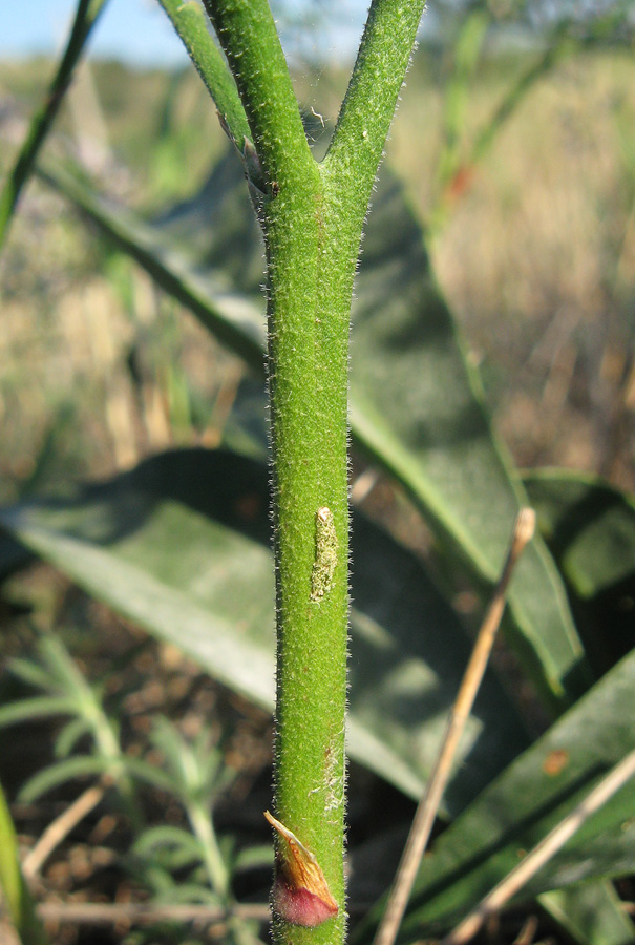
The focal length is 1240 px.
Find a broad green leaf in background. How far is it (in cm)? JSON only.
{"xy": [383, 385], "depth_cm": 17.4}
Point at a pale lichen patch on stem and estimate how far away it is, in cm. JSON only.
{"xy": [323, 553], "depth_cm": 11.2}
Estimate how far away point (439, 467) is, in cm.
17.0
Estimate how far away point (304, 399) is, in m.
0.112
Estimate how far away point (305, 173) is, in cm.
11.0
